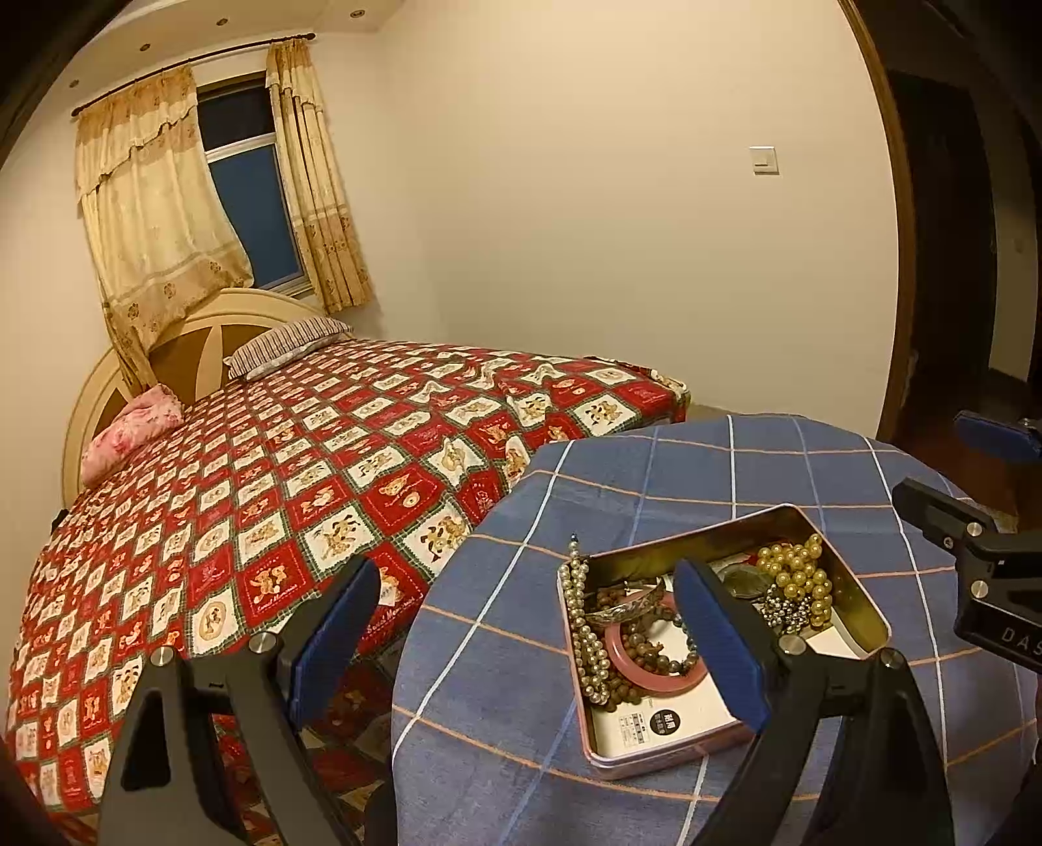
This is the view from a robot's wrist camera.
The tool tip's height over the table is 0.163 m.
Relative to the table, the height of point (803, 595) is 0.023 m.
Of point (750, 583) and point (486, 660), point (750, 583) is higher.
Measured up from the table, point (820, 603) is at 0.025 m.
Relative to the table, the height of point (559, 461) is 0.018 m.
